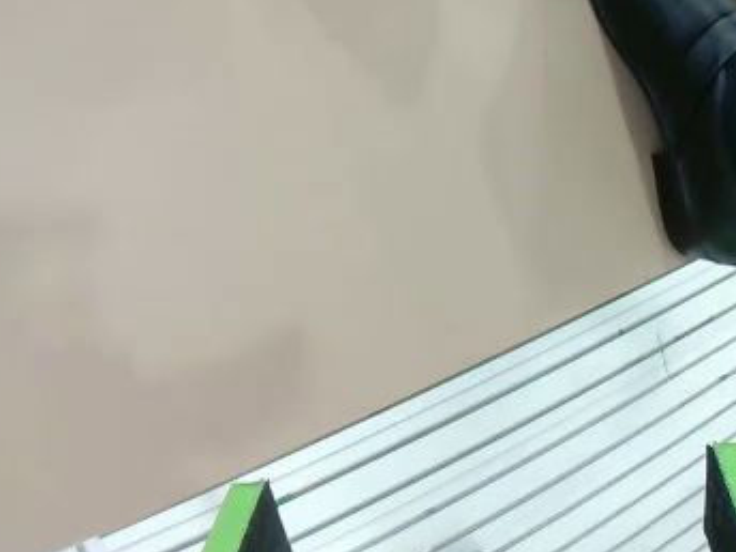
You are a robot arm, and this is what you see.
Estimate how far from the lens the spot at pixel column 249, row 127 is.
Answer: 36.5 cm
Could you tell me how far apart the spot at pixel column 249, row 127 and the spot at pixel column 84, row 75 really are?
Answer: 8.3 cm
How far does the spot at pixel column 375, row 33 sit from the spot at pixel column 486, row 230?
Answer: 12.0 cm
At what distance from the camera does the spot at pixel column 84, row 75 appear?
Answer: 33.6 cm
How far does the camera sit from the spot at pixel column 619, row 225?
Answer: 44.5 cm
What's the camera's distance to the spot at pixel column 518, row 315?
Answer: 42.3 cm
Estimate the camera's range to the spot at pixel column 384, row 131.
Answer: 39.0 cm
